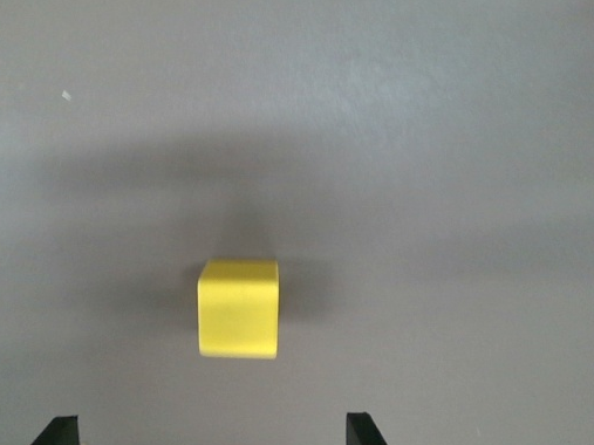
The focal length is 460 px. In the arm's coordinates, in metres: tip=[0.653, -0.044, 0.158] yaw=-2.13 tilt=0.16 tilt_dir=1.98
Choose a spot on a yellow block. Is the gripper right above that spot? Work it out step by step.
Yellow block: pixel (238, 291)
Spot straight below the gripper: (240, 306)
Error right in the image ~ -0.002 m
Error up in the image ~ 0.011 m
Image right, in the arm's axes = (cos(yaw), sin(yaw)) = (cos(-2.13), sin(-2.13)) = (-0.531, -0.848)
Image up, in the arm's axes = (-sin(yaw), cos(yaw)) = (0.848, -0.531)
Move = error right * image right + error up * image up = -0.002 * (-0.531, -0.848) + 0.011 * (0.848, -0.531) = (0.010, -0.004) m
Goal = tip + move = (0.653, -0.044) + (0.010, -0.004) = (0.663, -0.048) m
Distance to move = sqrt(0.010**2 + (-0.004)**2) = 0.011 m
Lined up (within 0.02 m)? 0.011 < 0.02, so yes
